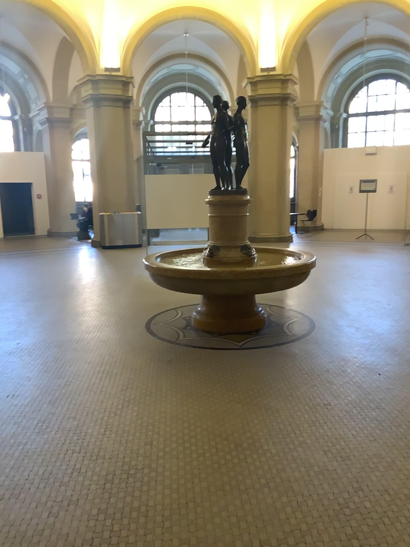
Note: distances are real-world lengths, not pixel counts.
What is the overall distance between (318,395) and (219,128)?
298 centimetres

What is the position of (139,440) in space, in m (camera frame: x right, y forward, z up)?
(-0.41, 2.82, -1.08)

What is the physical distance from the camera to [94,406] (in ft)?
10.8

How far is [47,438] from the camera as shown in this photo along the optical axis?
2.86 m

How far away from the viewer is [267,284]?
443cm

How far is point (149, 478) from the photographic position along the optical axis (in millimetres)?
2443

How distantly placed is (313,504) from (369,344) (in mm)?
2463

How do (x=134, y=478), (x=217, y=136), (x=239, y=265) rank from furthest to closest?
(x=217, y=136) → (x=239, y=265) → (x=134, y=478)

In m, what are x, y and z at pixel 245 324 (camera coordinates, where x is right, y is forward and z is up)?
(0.46, 4.98, -0.63)

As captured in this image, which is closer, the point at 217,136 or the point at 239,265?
the point at 239,265

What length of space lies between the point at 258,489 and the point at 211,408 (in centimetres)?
93

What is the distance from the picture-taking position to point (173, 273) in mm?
4566

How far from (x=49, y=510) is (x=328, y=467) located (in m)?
1.48

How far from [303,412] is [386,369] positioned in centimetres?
109

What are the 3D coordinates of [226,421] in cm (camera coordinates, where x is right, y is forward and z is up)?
(15, 305, -103)

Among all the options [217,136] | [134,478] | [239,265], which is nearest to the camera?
[134,478]

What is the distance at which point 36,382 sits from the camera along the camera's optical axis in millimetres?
3695

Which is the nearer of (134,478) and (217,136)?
(134,478)

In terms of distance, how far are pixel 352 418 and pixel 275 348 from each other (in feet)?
4.77

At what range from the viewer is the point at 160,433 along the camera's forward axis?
289 centimetres

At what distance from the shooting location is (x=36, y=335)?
483 cm

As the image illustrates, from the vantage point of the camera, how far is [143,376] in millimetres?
3812
